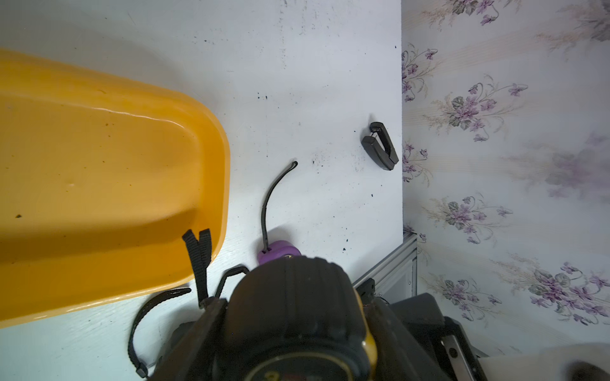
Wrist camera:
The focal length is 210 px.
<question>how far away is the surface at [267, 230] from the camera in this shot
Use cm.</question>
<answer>roughly 32.7 centimeters</answer>
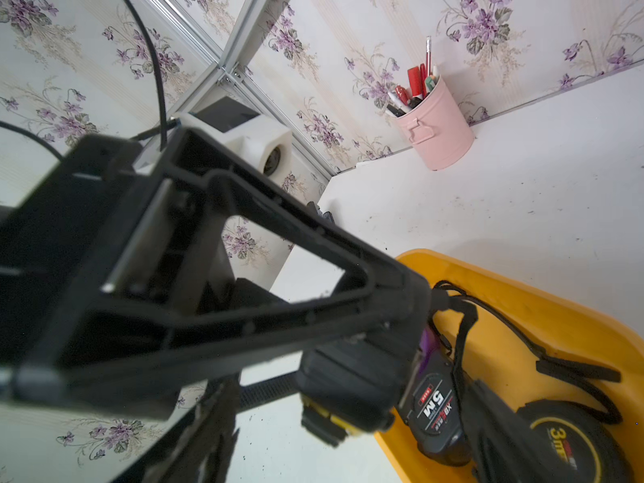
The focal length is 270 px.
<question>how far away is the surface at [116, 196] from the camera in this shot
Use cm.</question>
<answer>roughly 7.1 centimeters</answer>
